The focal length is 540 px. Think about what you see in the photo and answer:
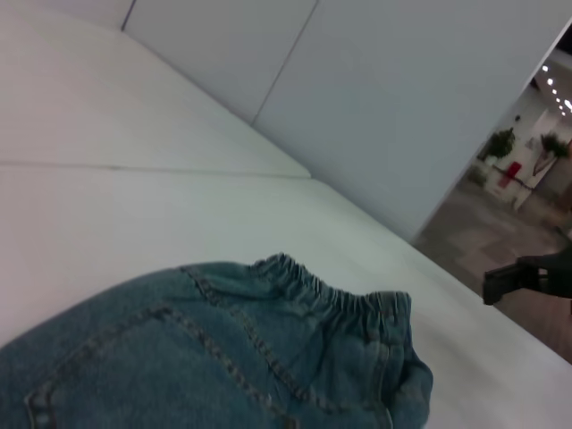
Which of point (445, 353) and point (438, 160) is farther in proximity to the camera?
point (438, 160)

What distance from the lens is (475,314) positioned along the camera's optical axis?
2.462ft

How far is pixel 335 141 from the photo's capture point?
99.1cm

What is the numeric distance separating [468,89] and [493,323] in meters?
0.372

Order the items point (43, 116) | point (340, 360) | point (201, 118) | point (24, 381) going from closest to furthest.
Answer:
1. point (24, 381)
2. point (340, 360)
3. point (43, 116)
4. point (201, 118)

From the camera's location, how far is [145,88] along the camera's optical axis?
88.6 centimetres

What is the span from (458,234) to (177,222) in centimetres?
360.3

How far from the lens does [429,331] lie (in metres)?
0.613

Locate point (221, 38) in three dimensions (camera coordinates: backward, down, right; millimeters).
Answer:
(-1083, -353, -116)

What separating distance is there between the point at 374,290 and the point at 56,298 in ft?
1.267

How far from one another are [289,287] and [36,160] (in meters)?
0.250

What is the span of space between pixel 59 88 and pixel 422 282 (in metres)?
0.536

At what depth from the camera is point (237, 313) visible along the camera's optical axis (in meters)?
0.401

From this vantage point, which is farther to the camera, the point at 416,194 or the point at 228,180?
the point at 416,194

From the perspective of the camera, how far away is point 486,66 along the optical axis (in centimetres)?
86.4

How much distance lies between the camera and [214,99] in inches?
43.56

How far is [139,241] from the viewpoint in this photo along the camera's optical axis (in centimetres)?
45.5

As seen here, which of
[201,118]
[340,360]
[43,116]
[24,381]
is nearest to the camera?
[24,381]

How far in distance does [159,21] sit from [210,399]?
1008 millimetres

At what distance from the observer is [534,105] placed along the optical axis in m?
5.021

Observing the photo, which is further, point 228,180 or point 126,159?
point 228,180

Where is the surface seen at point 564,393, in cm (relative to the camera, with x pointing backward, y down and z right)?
(-65.8, 21.2, 34.1)

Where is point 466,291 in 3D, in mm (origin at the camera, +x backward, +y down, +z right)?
(-818, 112, 278)
